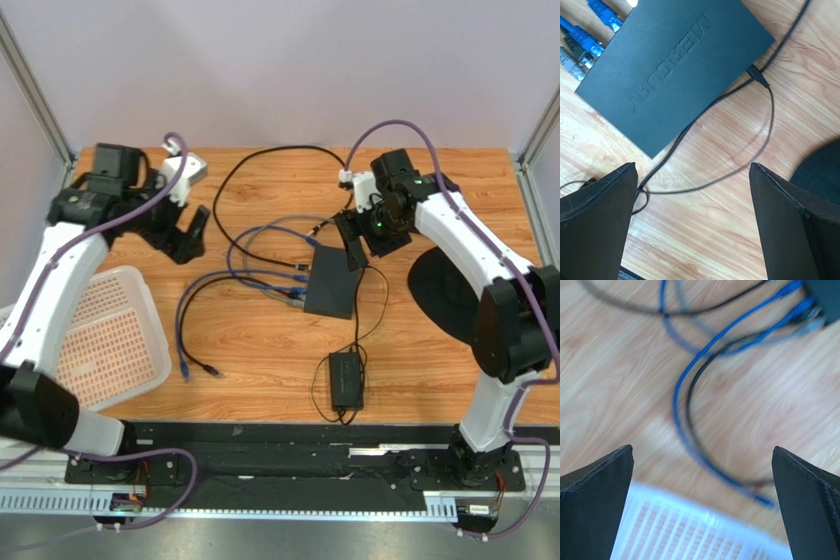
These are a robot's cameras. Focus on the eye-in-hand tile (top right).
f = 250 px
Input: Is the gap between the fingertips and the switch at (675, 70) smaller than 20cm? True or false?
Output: true
